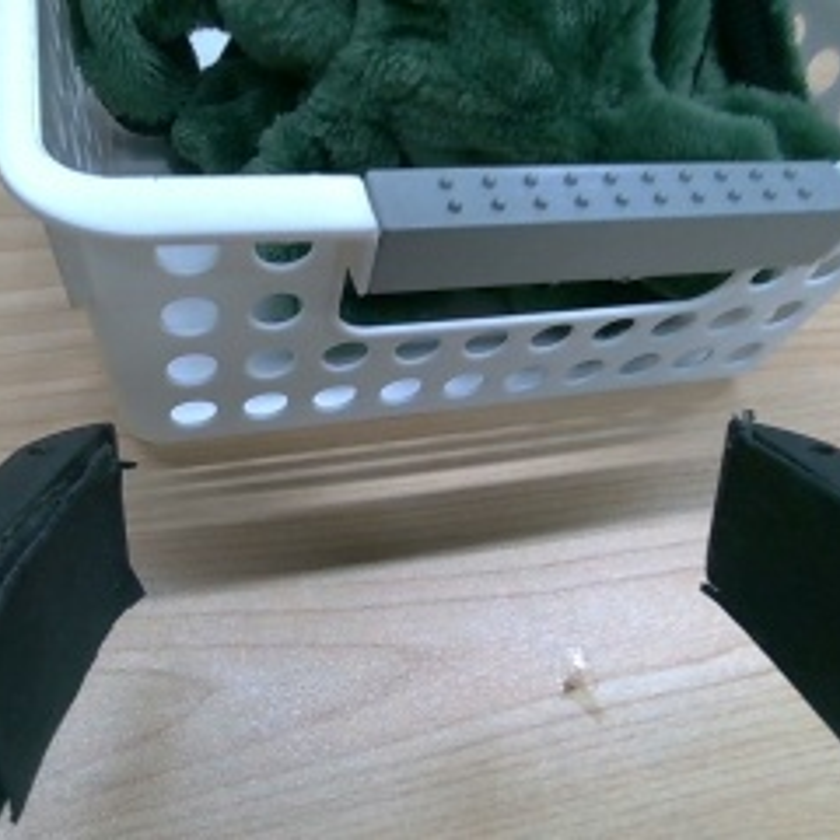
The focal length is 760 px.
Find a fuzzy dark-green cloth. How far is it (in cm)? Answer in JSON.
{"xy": [351, 85], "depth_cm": 13.5}
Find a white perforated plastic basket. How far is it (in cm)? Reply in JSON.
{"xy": [232, 351], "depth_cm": 13.3}
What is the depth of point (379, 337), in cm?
13.7
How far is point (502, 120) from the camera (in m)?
0.136
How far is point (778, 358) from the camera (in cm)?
20.1
